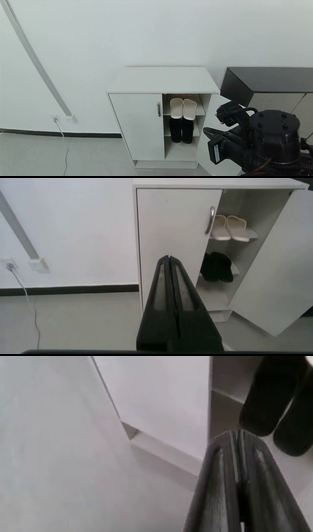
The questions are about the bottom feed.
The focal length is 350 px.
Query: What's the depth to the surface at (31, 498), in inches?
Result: 40in.
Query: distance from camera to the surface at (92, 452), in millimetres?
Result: 1044mm.
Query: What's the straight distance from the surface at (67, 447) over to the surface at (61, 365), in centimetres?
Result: 28cm.
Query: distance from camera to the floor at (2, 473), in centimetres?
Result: 107cm.
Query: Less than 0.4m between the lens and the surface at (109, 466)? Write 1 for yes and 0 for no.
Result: 0
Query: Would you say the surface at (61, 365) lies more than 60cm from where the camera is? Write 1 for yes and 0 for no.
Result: 1
